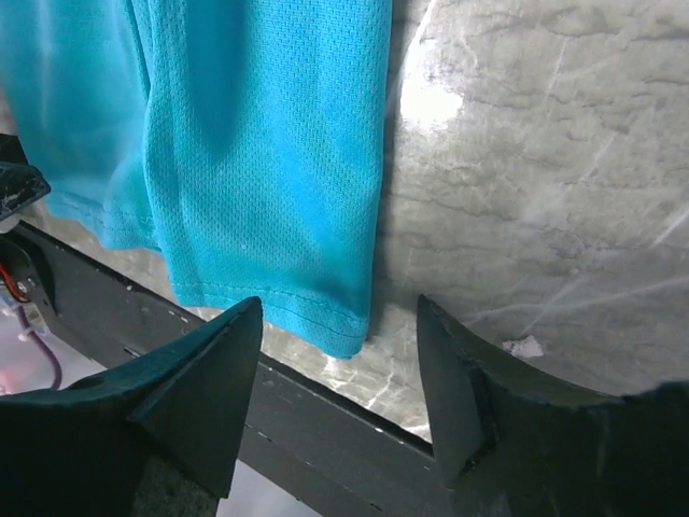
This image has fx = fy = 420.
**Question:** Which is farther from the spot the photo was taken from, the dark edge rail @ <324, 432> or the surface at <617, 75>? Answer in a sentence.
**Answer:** The more distant is the dark edge rail @ <324, 432>.

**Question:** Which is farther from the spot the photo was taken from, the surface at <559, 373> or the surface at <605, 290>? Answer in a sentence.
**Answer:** The more distant is the surface at <559, 373>.

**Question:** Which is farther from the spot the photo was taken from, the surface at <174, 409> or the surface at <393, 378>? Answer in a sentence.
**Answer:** The more distant is the surface at <393, 378>.

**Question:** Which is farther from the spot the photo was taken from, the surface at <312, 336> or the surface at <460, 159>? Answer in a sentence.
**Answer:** The more distant is the surface at <312, 336>.

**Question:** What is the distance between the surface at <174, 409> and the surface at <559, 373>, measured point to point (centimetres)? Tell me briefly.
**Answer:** Roughly 11.4 centimetres in a straight line.

